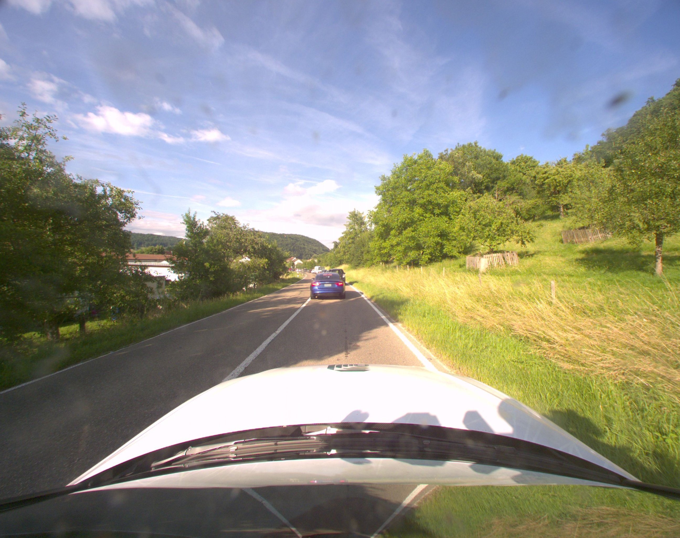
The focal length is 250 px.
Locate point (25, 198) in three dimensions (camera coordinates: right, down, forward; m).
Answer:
(-7.75, -1.65, 6.17)

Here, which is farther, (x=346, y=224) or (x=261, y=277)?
(x=346, y=224)

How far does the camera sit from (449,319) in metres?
5.91

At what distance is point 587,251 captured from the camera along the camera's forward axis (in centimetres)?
1538

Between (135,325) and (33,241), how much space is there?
2722mm

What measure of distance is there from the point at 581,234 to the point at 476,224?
7.20 meters

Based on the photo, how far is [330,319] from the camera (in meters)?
7.81

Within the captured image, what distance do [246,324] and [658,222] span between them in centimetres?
1349

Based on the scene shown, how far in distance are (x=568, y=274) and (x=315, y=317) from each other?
10746 mm

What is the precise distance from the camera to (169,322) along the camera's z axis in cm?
718

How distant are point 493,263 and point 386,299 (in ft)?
26.8

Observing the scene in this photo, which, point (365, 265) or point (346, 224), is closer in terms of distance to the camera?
point (365, 265)

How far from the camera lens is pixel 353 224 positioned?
60.8 metres

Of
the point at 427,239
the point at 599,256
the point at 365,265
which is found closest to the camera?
the point at 599,256

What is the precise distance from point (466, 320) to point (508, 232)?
1169cm

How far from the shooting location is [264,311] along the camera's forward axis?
369 inches

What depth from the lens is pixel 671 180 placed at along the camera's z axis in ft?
28.4

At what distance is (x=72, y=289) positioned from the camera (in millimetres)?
5741

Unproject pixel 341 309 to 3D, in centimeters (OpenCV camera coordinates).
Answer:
(-12, 158, 973)

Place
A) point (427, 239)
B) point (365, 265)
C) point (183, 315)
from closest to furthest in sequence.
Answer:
point (183, 315) < point (427, 239) < point (365, 265)

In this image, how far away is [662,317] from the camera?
184 inches

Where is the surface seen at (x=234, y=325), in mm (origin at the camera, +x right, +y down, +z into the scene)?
(-3092, 1596, 7105)

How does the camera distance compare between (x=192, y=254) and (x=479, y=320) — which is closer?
(x=479, y=320)
